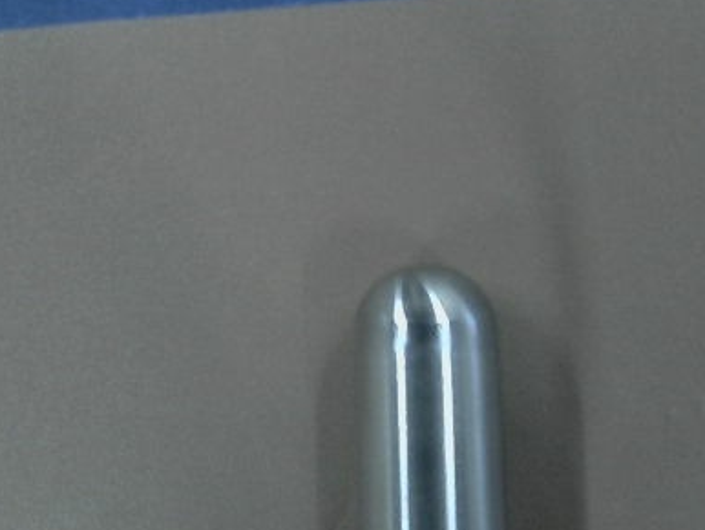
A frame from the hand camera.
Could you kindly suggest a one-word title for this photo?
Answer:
Cylinder
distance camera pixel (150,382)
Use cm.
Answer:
16.4 centimeters
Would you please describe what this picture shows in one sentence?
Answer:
A shiny, silver-coloured cylindrical object with a rounded end extends up from the bottom edge over a plain grey-brown surface, with a strip of blue along the top left.
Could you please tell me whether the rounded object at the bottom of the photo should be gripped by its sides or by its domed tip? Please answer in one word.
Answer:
Sides
